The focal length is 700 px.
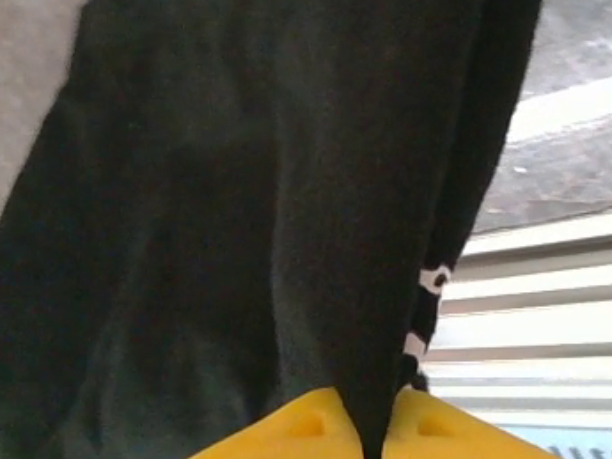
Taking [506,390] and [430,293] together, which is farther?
[506,390]

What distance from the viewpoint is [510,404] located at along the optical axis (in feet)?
1.13

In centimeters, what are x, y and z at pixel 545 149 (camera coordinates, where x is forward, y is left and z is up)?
(24.9, -8.9, 2.9)

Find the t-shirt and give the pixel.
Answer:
[282, 137]

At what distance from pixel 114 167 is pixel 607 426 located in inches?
9.95

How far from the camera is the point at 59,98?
345 mm

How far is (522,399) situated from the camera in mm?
339

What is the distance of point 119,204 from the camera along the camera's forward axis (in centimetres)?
30.4

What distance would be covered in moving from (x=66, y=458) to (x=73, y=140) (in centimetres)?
14.0

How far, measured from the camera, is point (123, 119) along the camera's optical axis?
0.32m

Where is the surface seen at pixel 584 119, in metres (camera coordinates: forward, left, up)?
(0.233, -0.098, 0.038)

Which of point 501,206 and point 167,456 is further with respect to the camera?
point 501,206

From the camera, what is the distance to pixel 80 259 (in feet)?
0.97

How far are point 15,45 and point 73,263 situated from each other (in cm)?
17.2

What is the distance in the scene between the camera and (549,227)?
269 millimetres

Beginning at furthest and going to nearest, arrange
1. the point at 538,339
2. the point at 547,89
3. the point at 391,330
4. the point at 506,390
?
the point at 506,390 > the point at 538,339 > the point at 547,89 > the point at 391,330

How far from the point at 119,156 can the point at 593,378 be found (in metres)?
0.23

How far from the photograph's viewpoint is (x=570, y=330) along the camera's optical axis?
29.4 cm
